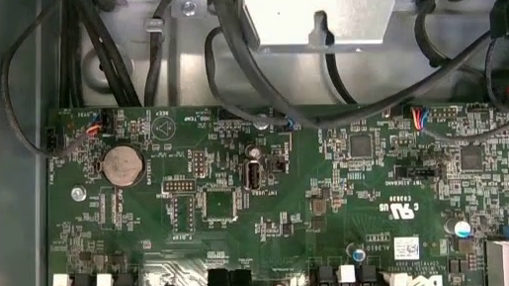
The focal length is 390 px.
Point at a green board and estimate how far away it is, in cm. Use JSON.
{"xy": [373, 185], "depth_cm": 20.2}
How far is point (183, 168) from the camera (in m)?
0.202
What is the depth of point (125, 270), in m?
0.198
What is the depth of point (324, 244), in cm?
20.0
